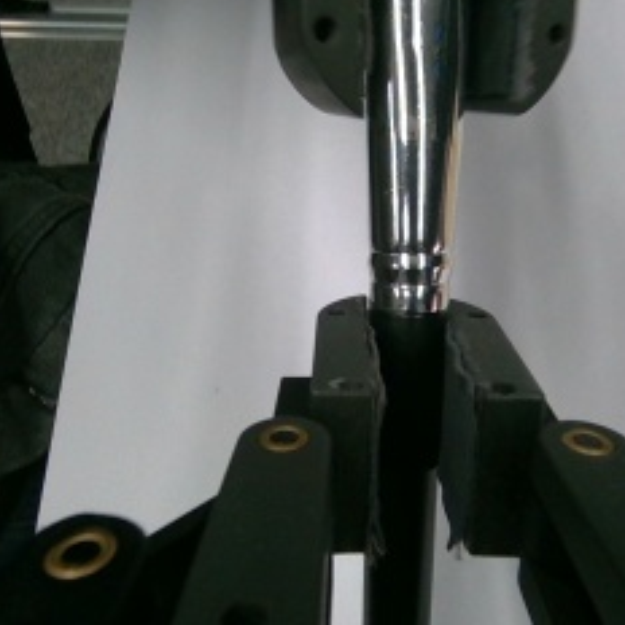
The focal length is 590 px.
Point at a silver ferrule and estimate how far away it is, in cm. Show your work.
Pixel: (418, 44)
Endpoints: (370, 148), (459, 148)
Apparent span = 459 - 370 = 89 px
Real span ~ 1.2 cm
Distance from the camera = focal length * real span / apparent span = 590 * 1.2 / 89 = 8.0 cm
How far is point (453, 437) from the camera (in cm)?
8.0
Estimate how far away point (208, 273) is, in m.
0.185
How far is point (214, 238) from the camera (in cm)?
19.0
